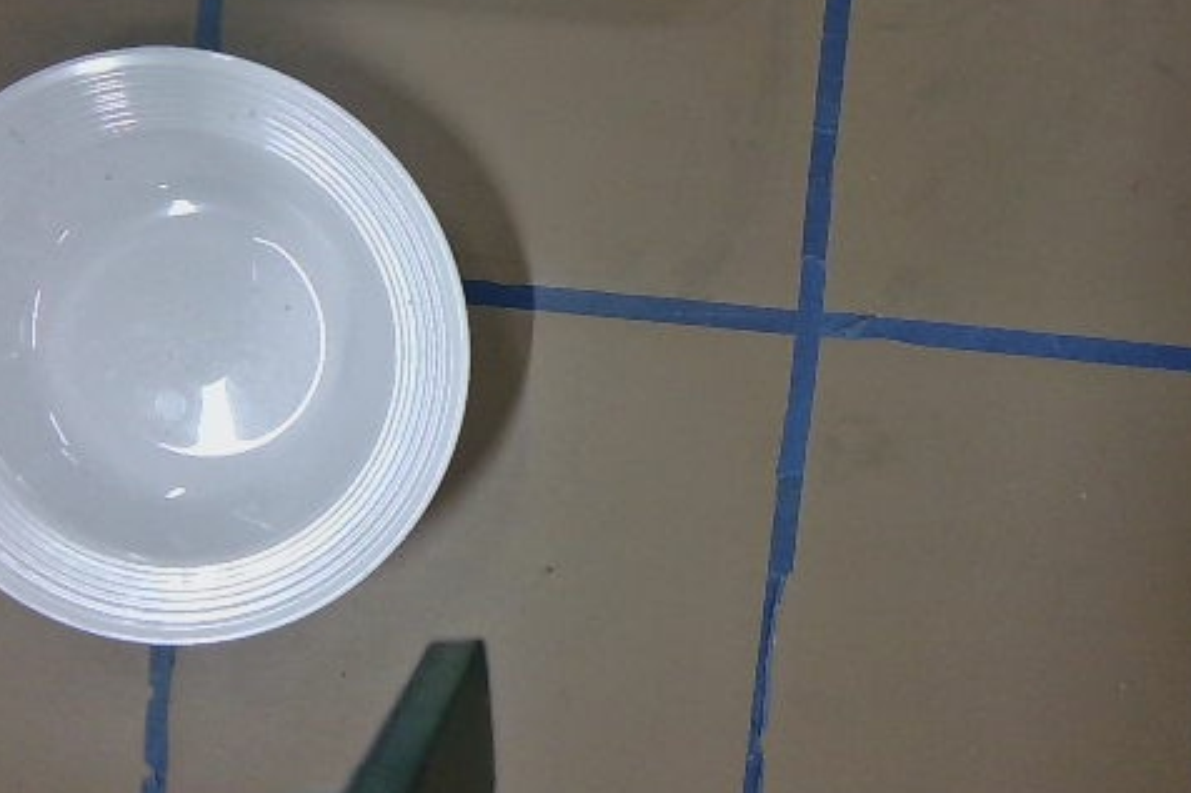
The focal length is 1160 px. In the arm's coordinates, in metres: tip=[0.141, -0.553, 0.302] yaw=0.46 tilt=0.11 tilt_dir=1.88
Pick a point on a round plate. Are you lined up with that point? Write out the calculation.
Round plate: at (208, 313)
Going straight down, the gripper lands at: (772, 382)
Offset right in the picture ≈ -0.221 m
Offset up in the picture ≈ 0.034 m
Picture right, in the arm's axes = (cos(yaw), sin(yaw)) = (cos(0.46), sin(0.46)) = (0.896, 0.444)
Picture up, in the arm's axes = (-sin(yaw), cos(yaw)) = (-0.444, 0.896)
Move = offset right × picture right + offset up × picture up = -0.221 × (0.896, 0.444) + 0.034 × (-0.444, 0.896) = (-0.213, -0.068) m
New position = tip + move = (0.141, -0.553) + (-0.213, -0.068) = (-0.072, -0.621) m
Distance to move = √((-0.213)² + (-0.068)²) = 0.224 m
Lined up (within 0.02 m)? 0.224 ≥ 0.02, so no
